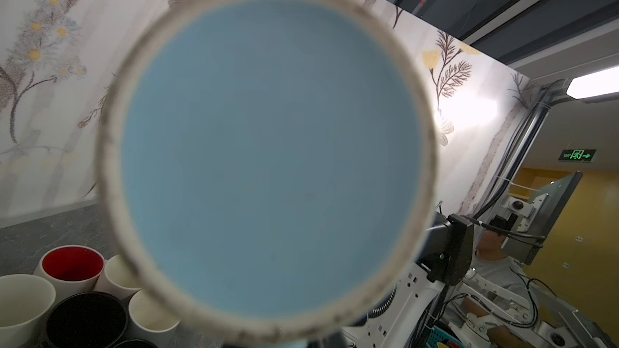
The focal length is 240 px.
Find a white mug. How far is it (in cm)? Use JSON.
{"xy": [119, 283], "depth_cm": 40.4}
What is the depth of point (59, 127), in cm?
54.2
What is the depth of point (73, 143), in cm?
59.0
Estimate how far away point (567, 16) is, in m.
2.264
